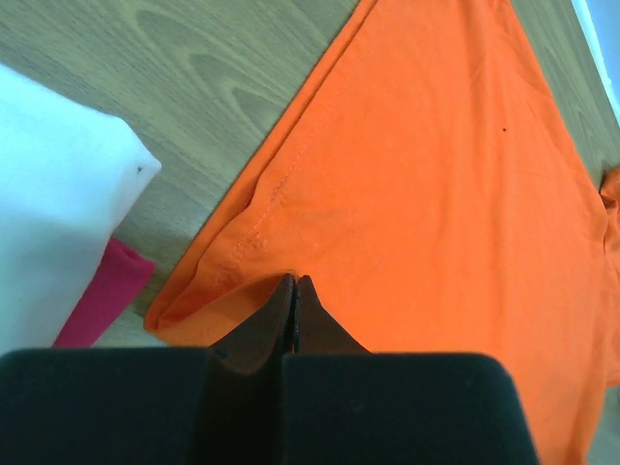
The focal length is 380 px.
What's the z-distance of the spot at pixel (301, 202) from the camera?
[1] 1.8 inches
[2] 3.9 inches
[3] 18.1 inches
[4] 8.4 inches
[4]

What's the z-distance of the spot at pixel (443, 112) from the camera?
[1] 6.4 inches
[2] 10.9 inches
[2]

What's the z-distance of the spot at pixel (291, 24) from the camera?
[1] 7.9 inches
[2] 3.8 inches
[3] 1.9 inches
[1]

What's the z-distance of the spot at pixel (413, 108) from the camera?
[1] 2.6 inches
[2] 19.9 inches
[3] 5.2 inches
[4] 10.1 inches
[4]

What's the z-distance of the spot at pixel (349, 313) from the camera?
[1] 6.0 inches
[2] 9.5 inches
[2]

What's the z-distance of the spot at pixel (567, 432) from the camera?
[1] 18.8 inches
[2] 8.8 inches
[3] 4.1 inches
[4] 40.4 inches
[1]

Give me the range from the camera to the spot at pixel (345, 78).
[1] 16.6 inches
[2] 8.8 inches
[3] 4.6 inches
[2]

Work out how far the spot at pixel (301, 202) is from the spot at pixel (349, 313).
[1] 1.6 inches
[2] 3.1 inches
[2]

